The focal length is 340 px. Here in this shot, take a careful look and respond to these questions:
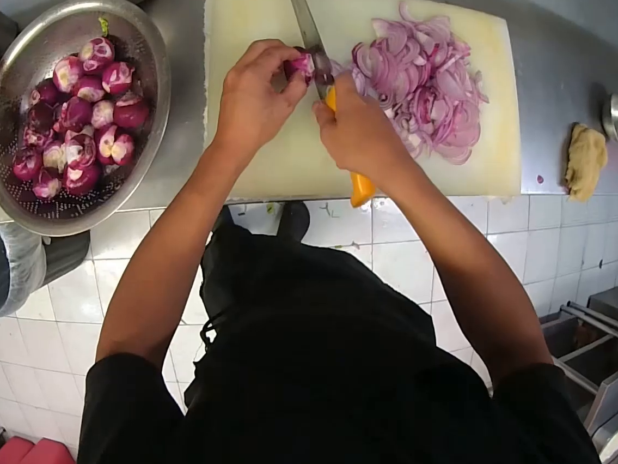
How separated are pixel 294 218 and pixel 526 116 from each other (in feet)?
3.14

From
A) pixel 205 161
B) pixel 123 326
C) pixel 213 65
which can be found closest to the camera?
pixel 123 326

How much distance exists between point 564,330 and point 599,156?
1.68 meters

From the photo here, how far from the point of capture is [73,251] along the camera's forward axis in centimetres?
106.1

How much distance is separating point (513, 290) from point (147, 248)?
1.160ft

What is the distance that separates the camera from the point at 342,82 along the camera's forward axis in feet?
1.12

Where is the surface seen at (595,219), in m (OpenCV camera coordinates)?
(1.793, -0.070, 1.512)

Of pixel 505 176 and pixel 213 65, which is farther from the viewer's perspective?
pixel 505 176

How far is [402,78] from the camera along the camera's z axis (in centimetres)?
37.9

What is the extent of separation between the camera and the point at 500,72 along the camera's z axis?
1.331 feet

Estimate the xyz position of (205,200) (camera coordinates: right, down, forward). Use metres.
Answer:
(-0.102, -0.031, 0.319)

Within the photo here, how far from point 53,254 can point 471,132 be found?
1.24m

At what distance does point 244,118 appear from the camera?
0.32 metres

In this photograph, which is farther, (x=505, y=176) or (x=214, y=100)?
(x=505, y=176)

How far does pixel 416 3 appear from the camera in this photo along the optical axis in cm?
38.7

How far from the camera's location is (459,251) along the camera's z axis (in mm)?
286

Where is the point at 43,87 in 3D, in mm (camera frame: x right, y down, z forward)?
(-366, -199, 319)

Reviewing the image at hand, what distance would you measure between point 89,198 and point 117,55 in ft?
0.66

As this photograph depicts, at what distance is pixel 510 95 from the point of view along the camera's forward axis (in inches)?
16.35

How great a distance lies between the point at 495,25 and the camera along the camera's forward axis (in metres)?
0.39

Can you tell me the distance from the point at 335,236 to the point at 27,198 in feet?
3.76

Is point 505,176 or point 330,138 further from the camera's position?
point 505,176

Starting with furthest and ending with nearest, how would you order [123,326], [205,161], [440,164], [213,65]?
1. [440,164]
2. [213,65]
3. [205,161]
4. [123,326]
